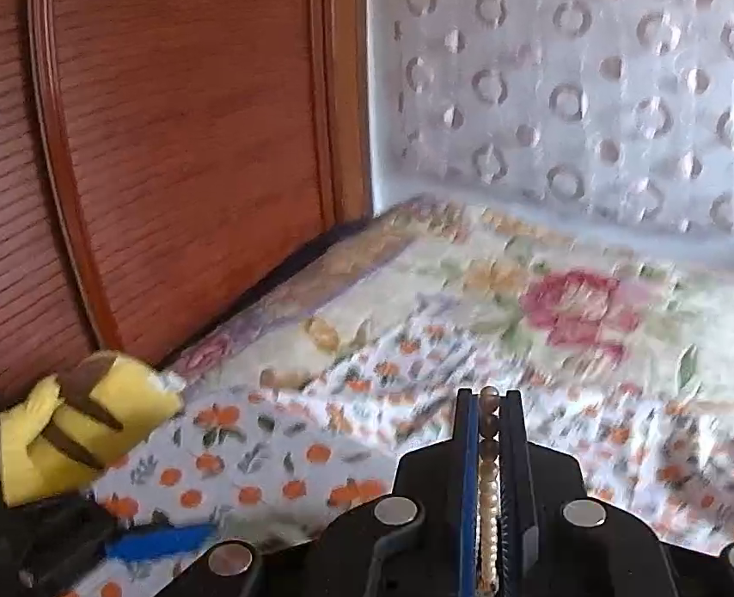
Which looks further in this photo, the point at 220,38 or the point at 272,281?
the point at 272,281

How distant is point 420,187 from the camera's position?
2330 millimetres

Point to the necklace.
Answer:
(489, 497)

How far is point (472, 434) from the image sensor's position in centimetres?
10.1

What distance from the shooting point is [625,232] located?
188.3 cm

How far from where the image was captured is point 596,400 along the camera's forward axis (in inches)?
29.98

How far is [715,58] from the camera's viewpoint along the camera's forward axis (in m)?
1.383

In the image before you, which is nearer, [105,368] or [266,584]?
[266,584]

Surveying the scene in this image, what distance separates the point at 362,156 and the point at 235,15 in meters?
1.387

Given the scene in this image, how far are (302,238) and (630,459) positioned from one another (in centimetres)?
95.1

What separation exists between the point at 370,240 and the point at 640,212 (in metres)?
1.158

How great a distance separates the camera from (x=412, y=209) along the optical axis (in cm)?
145.8

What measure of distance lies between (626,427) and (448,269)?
0.584m

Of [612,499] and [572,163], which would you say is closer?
[612,499]

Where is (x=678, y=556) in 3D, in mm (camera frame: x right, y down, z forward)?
(45, 41, 63)

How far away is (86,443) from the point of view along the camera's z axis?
0.583 meters

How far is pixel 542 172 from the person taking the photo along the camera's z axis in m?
1.978

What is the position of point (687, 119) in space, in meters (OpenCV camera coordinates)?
(1.107, -0.643, 1.545)
